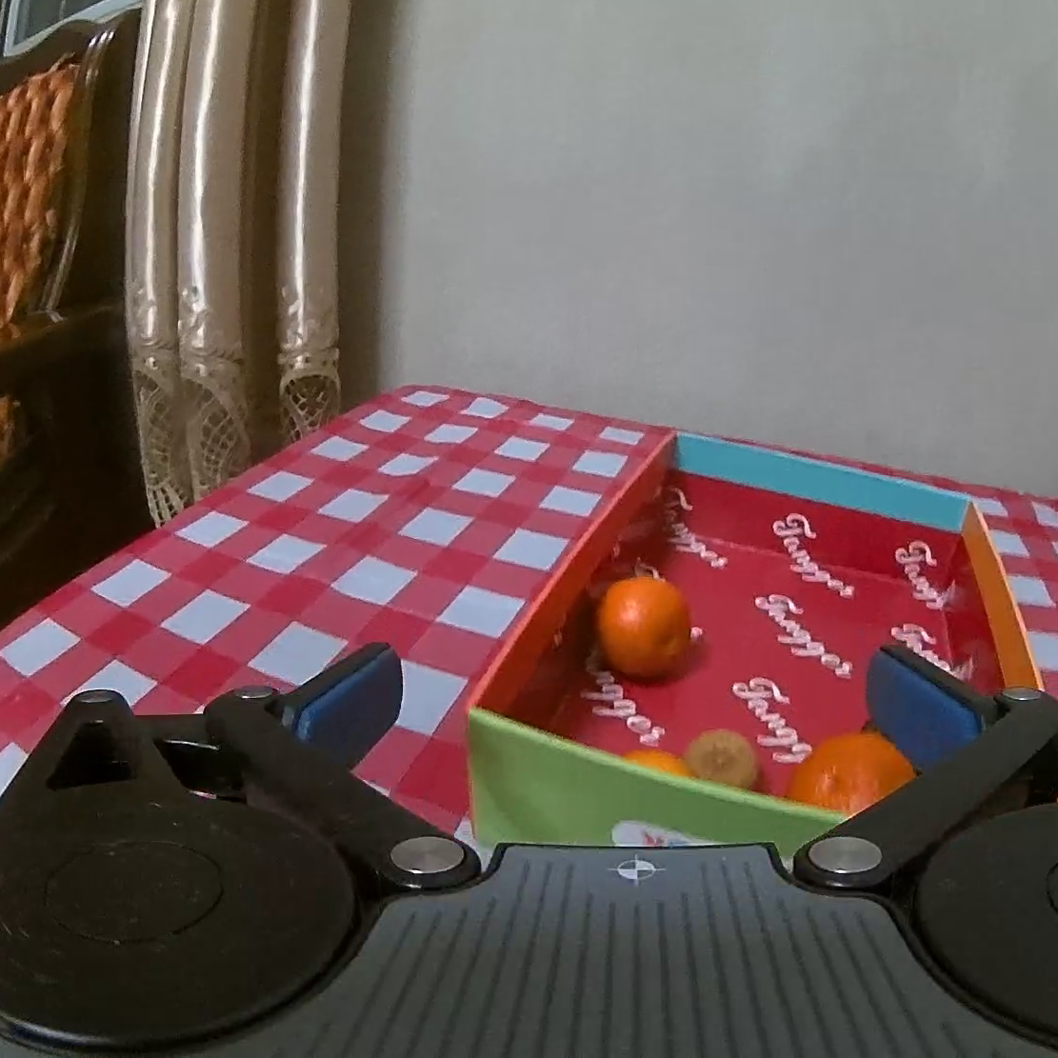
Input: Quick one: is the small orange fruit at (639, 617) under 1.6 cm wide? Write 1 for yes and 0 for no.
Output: 0
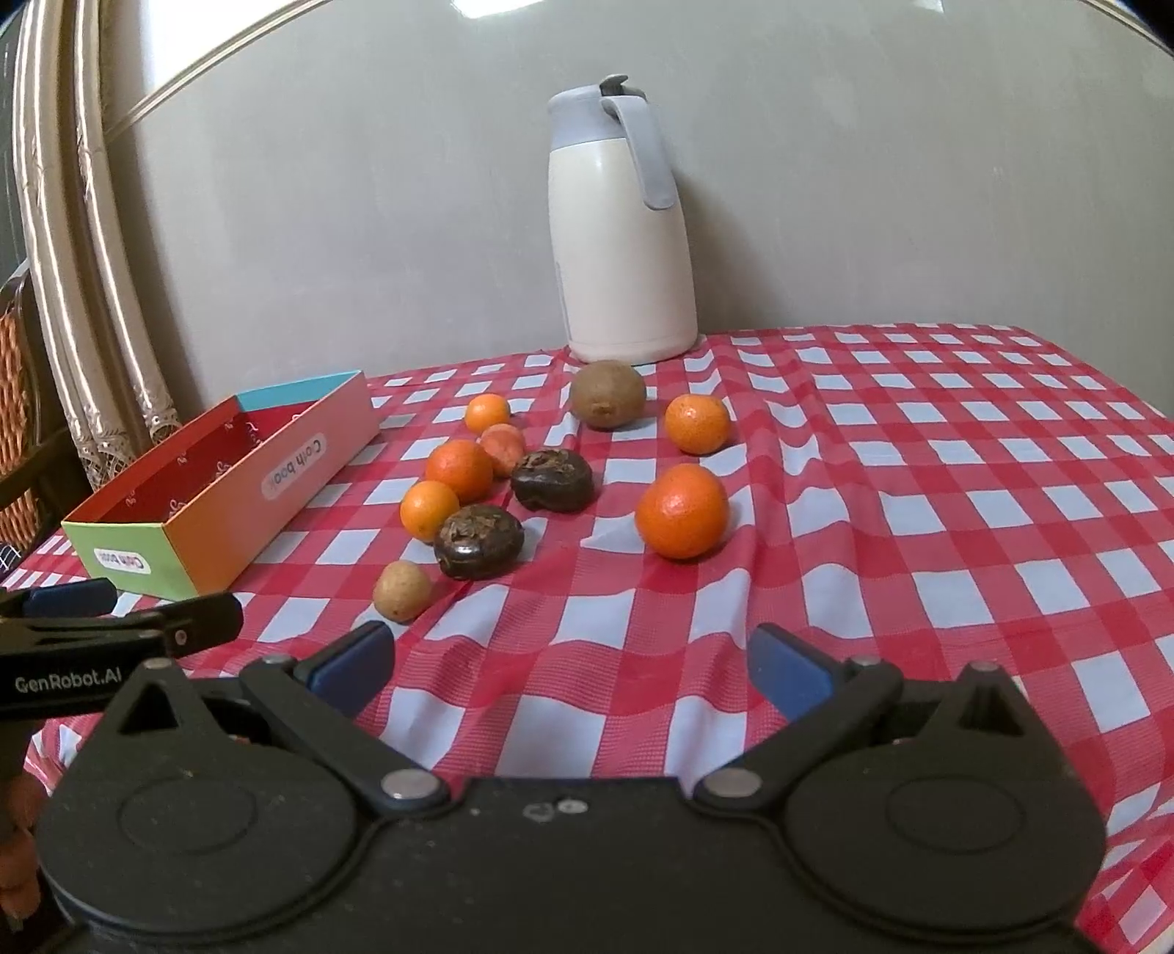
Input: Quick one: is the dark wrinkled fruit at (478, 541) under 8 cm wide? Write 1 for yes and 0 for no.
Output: 1
